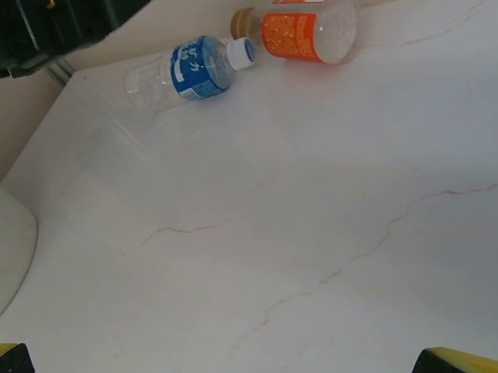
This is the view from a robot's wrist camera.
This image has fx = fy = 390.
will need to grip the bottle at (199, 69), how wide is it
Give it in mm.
Somewhere near 62 mm.
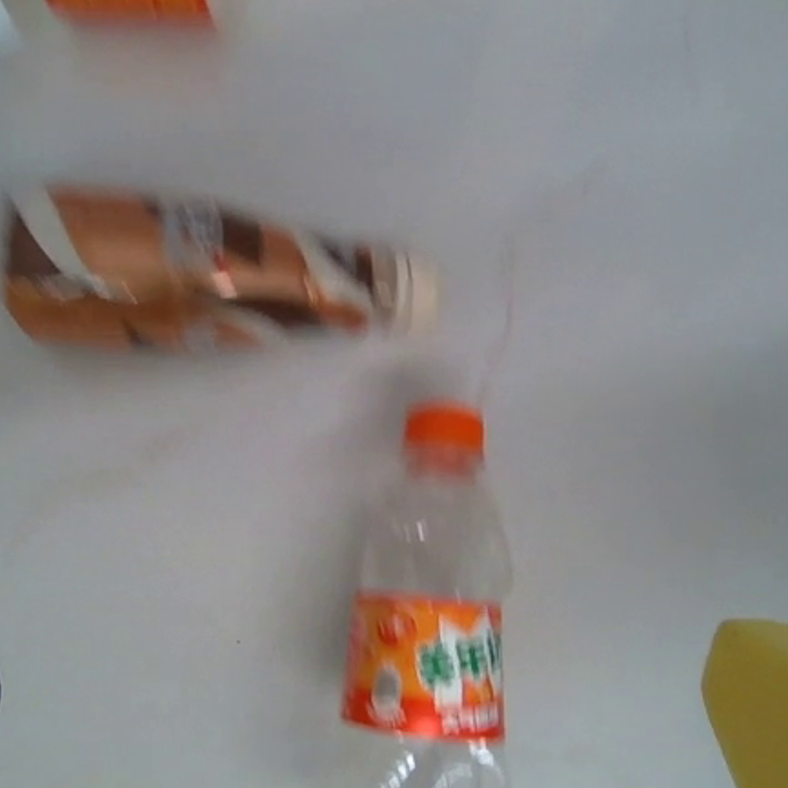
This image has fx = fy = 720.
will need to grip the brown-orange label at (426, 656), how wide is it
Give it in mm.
Somewhere near 49 mm.
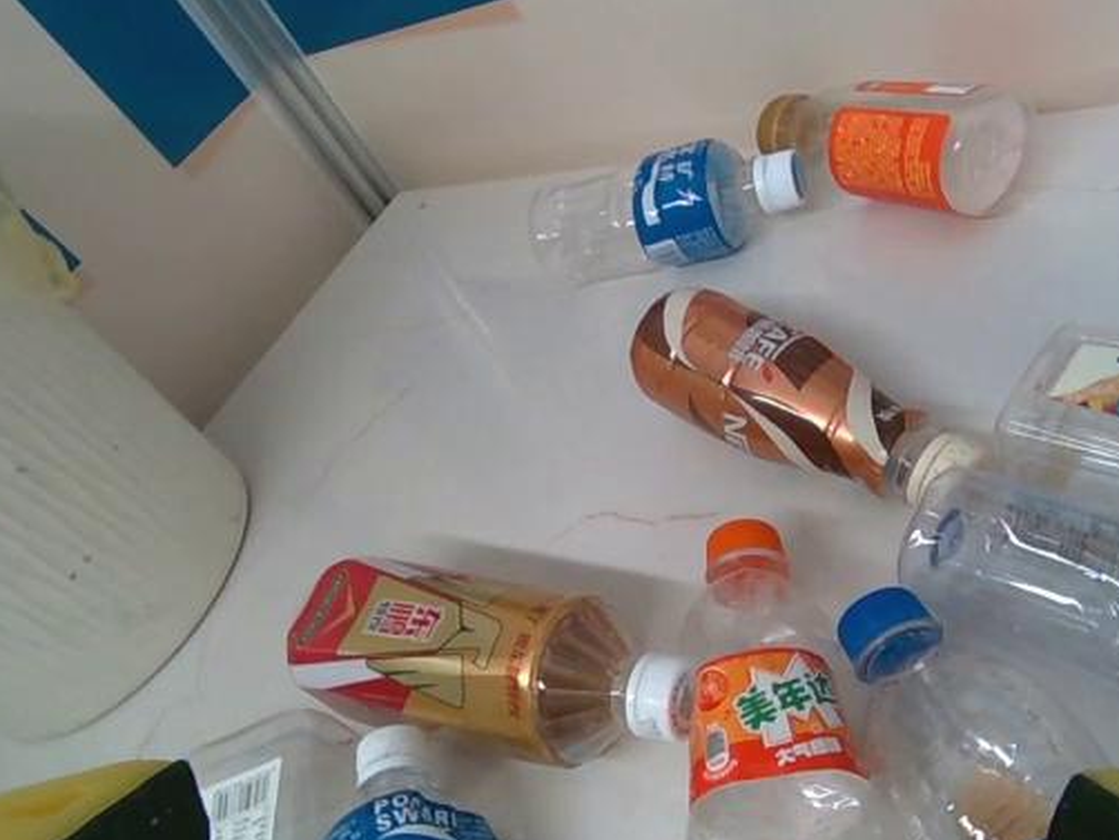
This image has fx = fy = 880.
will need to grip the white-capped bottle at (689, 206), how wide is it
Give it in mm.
Somewhere near 63 mm.
